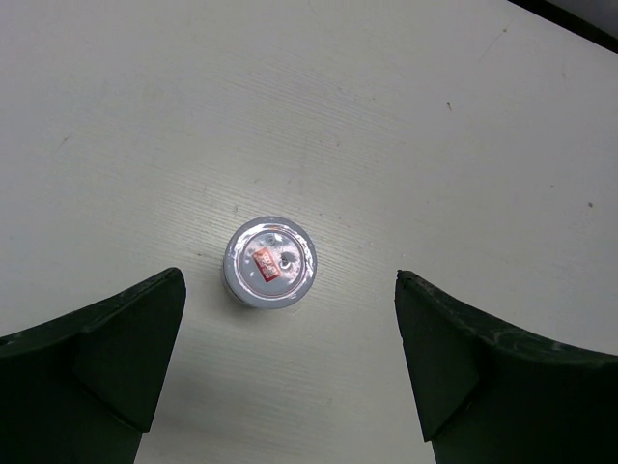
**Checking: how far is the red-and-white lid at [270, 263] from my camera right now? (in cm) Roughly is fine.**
25cm from the camera.

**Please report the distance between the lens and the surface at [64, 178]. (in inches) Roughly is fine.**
It's roughly 12in from the lens.

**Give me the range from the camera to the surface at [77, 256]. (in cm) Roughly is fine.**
Approximately 31cm.

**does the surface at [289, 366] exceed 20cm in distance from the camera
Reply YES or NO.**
YES

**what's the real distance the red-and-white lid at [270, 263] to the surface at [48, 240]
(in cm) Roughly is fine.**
Roughly 19cm.

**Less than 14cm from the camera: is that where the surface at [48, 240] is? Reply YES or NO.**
NO

